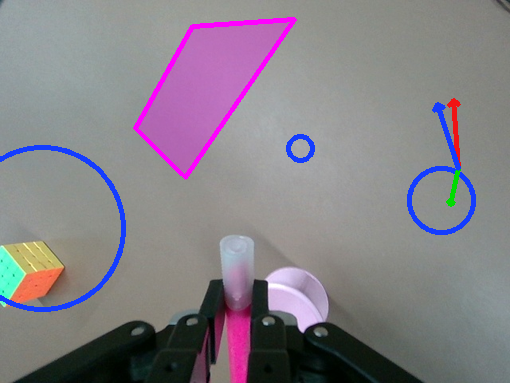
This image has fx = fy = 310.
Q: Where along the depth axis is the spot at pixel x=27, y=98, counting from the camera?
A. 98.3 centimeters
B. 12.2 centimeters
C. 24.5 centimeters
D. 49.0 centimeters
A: D. 49.0 centimeters
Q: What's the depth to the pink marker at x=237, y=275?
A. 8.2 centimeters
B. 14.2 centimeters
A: B. 14.2 centimeters
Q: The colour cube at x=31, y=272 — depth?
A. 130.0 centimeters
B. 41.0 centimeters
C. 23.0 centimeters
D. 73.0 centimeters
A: B. 41.0 centimeters
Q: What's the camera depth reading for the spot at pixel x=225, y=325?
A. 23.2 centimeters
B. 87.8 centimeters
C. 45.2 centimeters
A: A. 23.2 centimeters
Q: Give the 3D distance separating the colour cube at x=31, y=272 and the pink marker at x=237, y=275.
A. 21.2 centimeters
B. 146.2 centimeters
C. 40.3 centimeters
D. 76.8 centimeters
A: C. 40.3 centimeters
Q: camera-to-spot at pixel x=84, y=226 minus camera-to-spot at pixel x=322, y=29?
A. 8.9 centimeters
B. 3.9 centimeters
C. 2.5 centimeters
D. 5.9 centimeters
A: A. 8.9 centimeters
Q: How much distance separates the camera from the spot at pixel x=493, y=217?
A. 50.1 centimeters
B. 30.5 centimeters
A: B. 30.5 centimeters
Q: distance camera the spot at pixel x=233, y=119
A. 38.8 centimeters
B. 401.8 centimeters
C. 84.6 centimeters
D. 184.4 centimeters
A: A. 38.8 centimeters
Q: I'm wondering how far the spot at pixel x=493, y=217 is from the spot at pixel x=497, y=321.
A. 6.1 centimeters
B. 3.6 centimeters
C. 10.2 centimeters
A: C. 10.2 centimeters
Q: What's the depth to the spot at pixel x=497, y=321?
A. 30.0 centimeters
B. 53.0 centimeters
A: A. 30.0 centimeters
